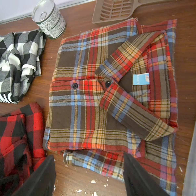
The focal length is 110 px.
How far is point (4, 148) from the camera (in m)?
0.271
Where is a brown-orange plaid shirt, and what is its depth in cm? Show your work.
Pixel: (93, 101)
Endpoints: (109, 176), (114, 24)
Apparent span = sqrt((114 - 109)**2 + (176 - 24)**2) = 152 px
Actual span ~ 30.1 cm
Distance = focal length * actual span / apparent span = 110 * 30.1 / 152 = 21.8 cm
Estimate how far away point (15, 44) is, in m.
0.376
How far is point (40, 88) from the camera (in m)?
0.338
